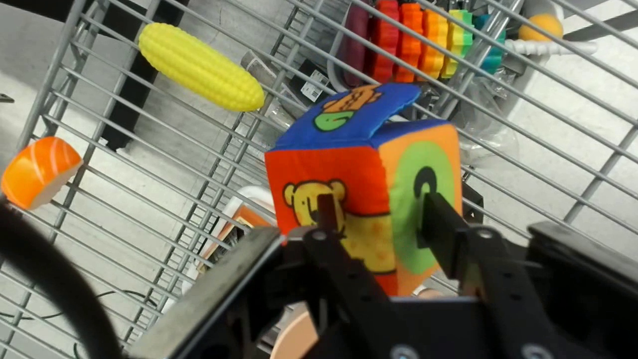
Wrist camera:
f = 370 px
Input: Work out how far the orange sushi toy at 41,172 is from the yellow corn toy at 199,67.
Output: 135 mm or so.
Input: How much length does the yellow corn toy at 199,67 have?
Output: 89 mm.
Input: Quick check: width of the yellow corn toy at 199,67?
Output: 31 mm wide.
